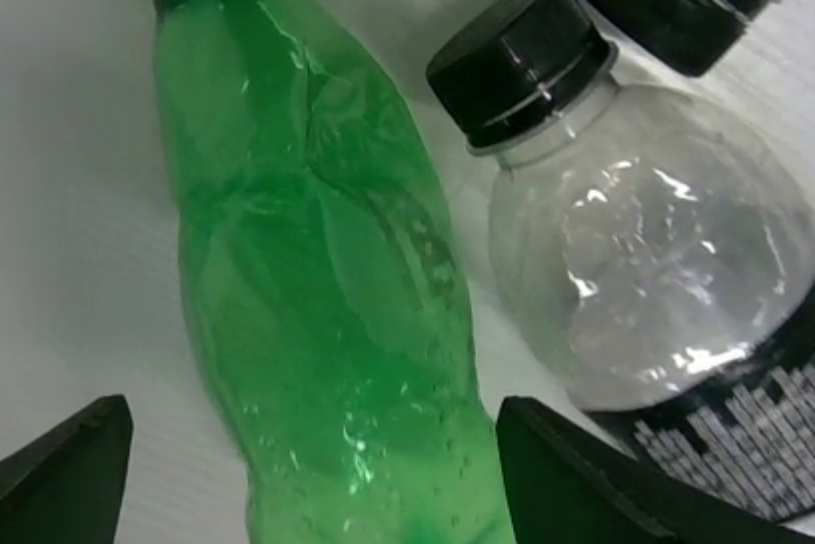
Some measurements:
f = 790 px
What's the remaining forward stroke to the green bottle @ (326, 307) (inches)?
approx. 0.3in
